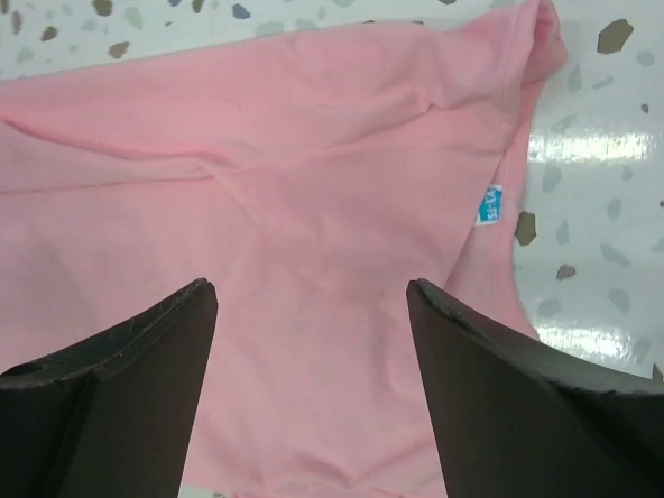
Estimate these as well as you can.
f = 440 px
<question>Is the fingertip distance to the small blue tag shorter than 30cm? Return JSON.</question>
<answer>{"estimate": true}</answer>
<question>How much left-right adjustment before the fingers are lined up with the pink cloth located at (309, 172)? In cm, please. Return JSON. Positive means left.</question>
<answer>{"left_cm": 0.2}</answer>
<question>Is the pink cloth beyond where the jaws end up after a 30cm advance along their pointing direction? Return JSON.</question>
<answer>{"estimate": false}</answer>
